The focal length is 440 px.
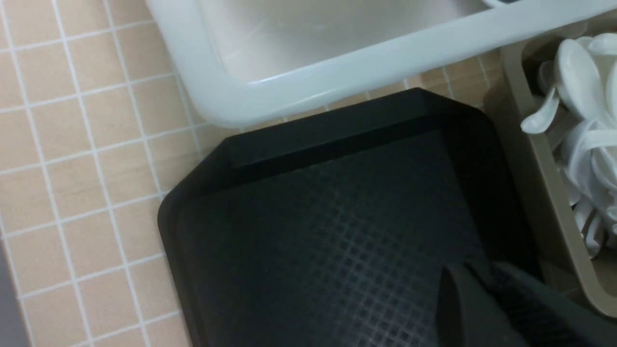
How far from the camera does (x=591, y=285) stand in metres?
0.327

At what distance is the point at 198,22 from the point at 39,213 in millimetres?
220

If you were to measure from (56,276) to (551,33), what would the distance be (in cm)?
42.9

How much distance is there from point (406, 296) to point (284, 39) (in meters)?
0.258

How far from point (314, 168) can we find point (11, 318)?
0.867ft

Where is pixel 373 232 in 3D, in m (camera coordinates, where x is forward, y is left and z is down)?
(0.389, -0.050, 0.045)

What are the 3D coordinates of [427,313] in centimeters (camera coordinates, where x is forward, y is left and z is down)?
(38.9, -9.8, 11.7)

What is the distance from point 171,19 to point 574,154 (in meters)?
0.311

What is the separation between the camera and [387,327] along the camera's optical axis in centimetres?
38.2

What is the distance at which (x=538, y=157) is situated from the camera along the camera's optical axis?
0.333 metres

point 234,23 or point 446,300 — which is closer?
point 446,300

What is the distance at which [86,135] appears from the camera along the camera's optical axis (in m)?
0.363

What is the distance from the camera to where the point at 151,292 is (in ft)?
1.166

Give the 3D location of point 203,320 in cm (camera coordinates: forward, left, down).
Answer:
(35.7, 9.3, 11.3)

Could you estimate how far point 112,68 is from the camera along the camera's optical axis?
37.3cm

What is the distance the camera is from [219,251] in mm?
365

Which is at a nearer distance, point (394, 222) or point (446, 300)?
point (446, 300)

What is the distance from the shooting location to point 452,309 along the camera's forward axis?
0.291 feet

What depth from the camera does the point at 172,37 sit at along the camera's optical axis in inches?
9.44

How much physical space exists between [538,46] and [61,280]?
422 mm
